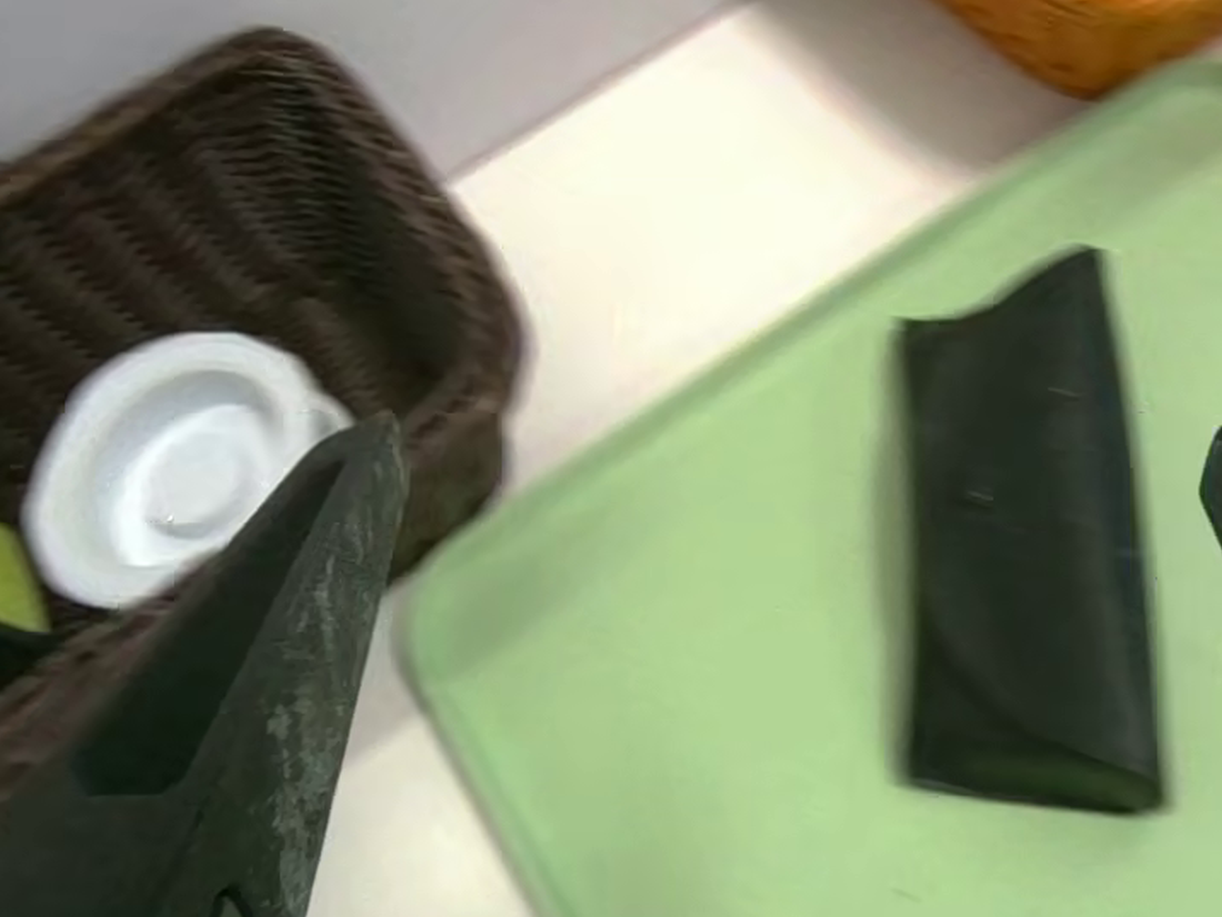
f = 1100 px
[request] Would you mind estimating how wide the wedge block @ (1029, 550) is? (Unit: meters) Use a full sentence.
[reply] The estimated width of the wedge block @ (1029, 550) is 0.069 meters.
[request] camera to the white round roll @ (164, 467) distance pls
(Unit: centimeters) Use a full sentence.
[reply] The white round roll @ (164, 467) lies at roughly 38.4 centimeters from the camera.
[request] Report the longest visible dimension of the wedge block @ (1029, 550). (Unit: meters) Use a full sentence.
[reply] Along its longest axis, the wedge block @ (1029, 550) measures 0.158 meters.
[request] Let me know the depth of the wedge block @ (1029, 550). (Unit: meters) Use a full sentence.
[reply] The camera sees the wedge block @ (1029, 550) at a depth of 0.315 meters.
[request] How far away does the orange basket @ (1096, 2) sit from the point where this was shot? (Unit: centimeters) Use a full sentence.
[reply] The distance from the camera to the orange basket @ (1096, 2) is 35.2 centimeters.
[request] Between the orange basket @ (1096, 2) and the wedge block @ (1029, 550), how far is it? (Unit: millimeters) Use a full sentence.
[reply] In the real scene, the wedge block @ (1029, 550) and the orange basket @ (1096, 2) are separated by 181 millimeters, point to point.
